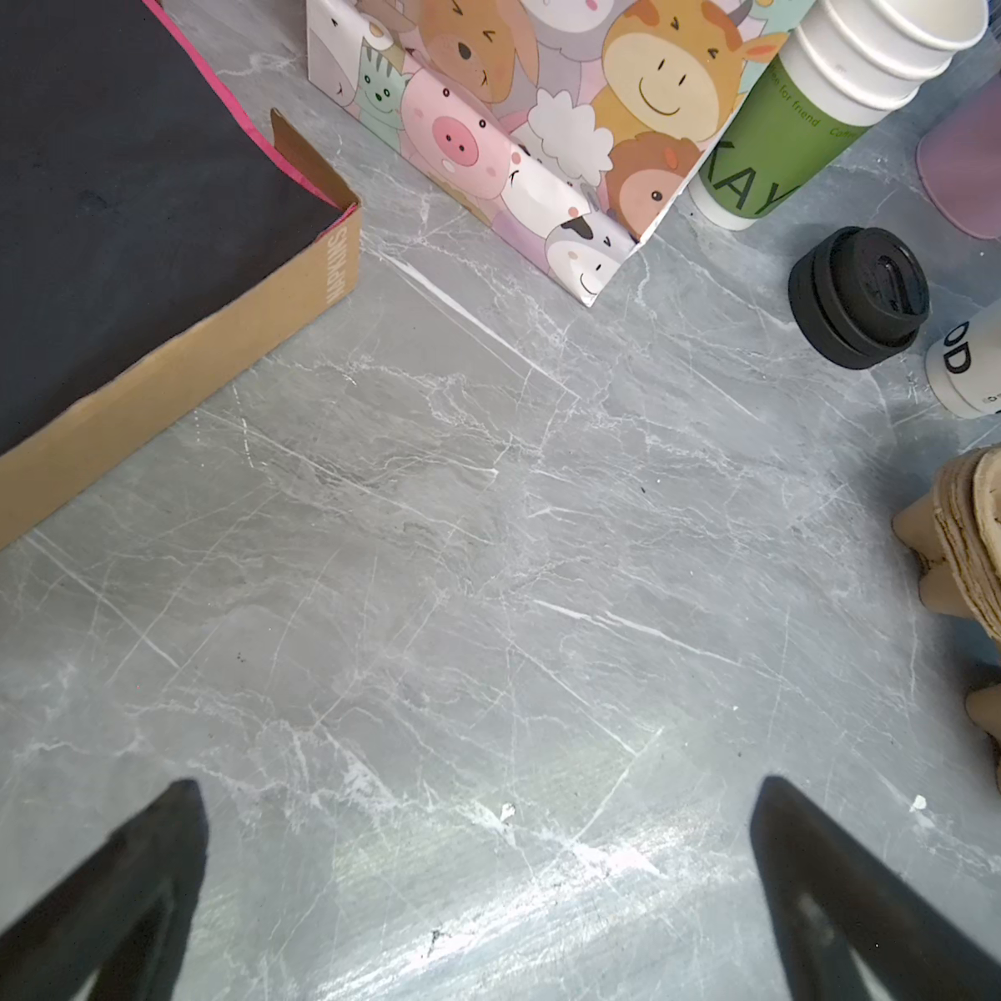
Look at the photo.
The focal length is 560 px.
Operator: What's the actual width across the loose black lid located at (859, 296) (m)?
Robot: My estimate is 0.091 m.
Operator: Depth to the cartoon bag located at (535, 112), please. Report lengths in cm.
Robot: 26.4 cm or so.
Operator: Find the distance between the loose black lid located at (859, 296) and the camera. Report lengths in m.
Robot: That's 0.361 m.
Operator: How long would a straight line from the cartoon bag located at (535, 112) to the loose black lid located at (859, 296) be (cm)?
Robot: That's roughly 24.4 cm.
